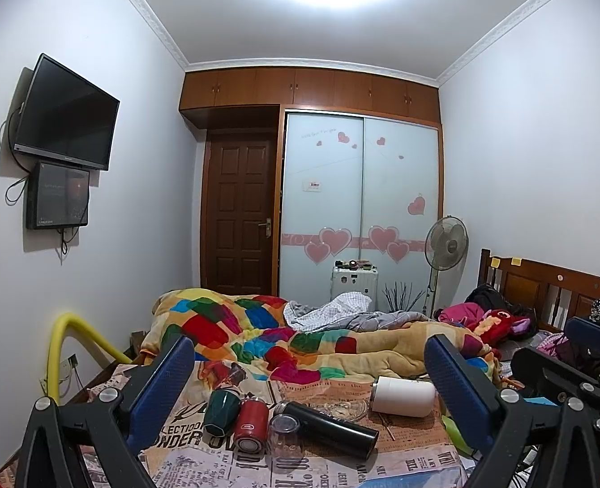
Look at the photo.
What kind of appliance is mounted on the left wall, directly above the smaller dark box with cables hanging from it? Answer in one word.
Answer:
Television
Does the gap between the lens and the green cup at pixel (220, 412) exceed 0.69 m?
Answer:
no
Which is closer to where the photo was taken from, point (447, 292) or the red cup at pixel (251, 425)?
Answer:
the red cup at pixel (251, 425)
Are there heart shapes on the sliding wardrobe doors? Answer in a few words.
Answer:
Yes, pink hearts.
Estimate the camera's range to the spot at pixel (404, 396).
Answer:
0.48 m
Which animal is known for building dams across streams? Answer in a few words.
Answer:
The beaver.
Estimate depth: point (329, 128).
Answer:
2.32 m
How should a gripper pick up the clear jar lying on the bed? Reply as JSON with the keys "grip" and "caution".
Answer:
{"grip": "close gently around the middle of its body", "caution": "it may be breakable and could roll, so use light force and lift slowly"}
